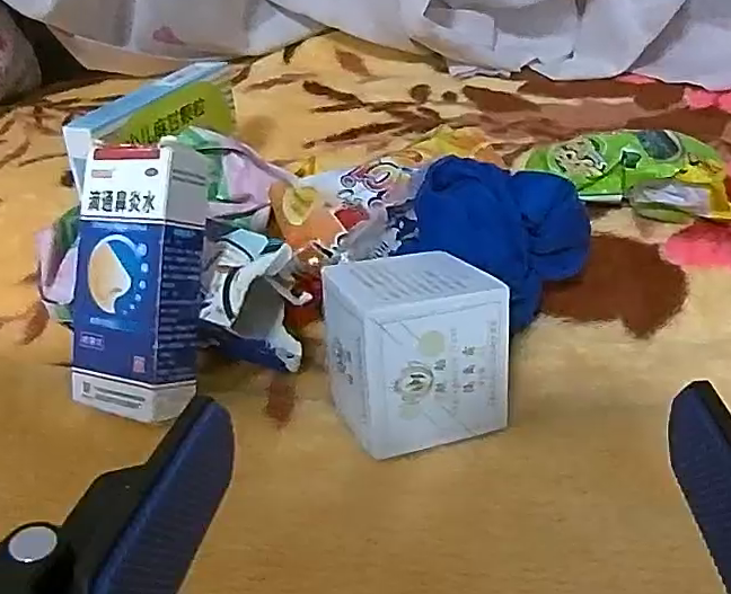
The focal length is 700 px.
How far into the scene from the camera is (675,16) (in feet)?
1.824

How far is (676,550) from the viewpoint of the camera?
0.215 meters

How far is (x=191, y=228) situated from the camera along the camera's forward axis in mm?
291

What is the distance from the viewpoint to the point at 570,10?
0.611 meters

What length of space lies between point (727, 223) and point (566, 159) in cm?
11.4

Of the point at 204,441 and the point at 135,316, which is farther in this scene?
the point at 135,316

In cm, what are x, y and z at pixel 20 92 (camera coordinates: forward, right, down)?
(73.2, -41.9, -23.0)

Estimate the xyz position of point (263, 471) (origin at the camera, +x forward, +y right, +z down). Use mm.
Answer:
(266, -41, 69)

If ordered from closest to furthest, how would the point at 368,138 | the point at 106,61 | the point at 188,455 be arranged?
the point at 188,455 → the point at 368,138 → the point at 106,61

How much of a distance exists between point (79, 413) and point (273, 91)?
1.380ft

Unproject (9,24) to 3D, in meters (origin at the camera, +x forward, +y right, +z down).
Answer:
(0.703, -0.435, -0.308)

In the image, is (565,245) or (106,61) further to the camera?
(106,61)

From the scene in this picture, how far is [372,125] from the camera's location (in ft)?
1.862

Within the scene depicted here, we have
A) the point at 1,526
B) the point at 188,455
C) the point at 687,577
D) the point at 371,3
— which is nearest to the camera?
the point at 188,455

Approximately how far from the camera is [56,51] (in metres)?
0.765

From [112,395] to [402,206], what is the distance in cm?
17.8

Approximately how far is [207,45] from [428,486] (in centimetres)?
58.5

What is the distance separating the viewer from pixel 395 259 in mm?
302

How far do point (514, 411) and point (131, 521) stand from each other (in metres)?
0.240

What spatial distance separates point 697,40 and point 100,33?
2.012 feet

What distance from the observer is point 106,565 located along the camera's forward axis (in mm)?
77

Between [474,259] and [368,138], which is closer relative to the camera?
[474,259]

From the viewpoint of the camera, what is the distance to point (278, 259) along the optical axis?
322 millimetres
